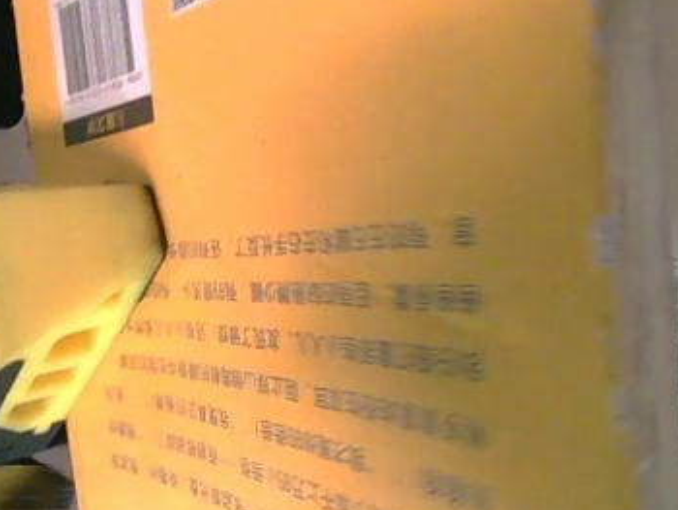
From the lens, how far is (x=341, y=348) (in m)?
0.106

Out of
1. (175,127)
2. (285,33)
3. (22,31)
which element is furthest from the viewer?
(22,31)

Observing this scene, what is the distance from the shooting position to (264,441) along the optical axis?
12.1cm

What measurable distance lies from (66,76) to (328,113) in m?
0.080

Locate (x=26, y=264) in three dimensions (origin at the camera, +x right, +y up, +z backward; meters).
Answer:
(-0.055, -0.002, -0.132)

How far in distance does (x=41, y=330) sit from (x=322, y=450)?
0.178 feet

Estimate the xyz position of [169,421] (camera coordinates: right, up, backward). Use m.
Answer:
(-0.031, -0.031, -0.141)

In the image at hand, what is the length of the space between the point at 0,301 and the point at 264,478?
0.054 meters

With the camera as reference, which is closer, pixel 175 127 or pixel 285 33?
pixel 285 33

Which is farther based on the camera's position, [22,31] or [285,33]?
[22,31]

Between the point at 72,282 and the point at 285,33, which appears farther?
the point at 72,282

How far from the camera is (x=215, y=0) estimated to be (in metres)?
0.116

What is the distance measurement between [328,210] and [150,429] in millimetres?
67

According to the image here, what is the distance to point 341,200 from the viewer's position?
0.335 ft

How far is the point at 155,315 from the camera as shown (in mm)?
139

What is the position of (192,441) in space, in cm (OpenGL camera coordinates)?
(-2.6, -3.3, -13.6)

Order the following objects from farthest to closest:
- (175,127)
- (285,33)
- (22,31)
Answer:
(22,31) → (175,127) → (285,33)

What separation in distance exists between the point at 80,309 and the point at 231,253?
0.032m

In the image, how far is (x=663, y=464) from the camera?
75 mm

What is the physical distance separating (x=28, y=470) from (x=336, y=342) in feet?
0.139

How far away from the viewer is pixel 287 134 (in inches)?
4.28

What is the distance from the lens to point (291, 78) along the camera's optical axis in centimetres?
10.6

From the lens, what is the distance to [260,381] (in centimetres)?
12.0
